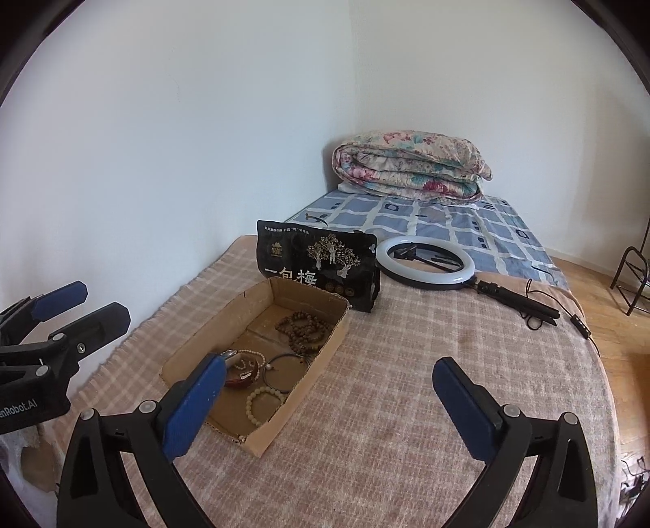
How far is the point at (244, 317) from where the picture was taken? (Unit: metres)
0.409 m.
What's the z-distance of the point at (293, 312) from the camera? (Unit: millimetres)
443 mm.
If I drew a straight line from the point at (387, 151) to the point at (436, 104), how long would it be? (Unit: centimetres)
64.2 cm.
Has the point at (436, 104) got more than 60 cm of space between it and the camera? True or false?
True.
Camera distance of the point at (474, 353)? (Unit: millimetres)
345 mm.
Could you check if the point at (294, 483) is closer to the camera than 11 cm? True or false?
False.
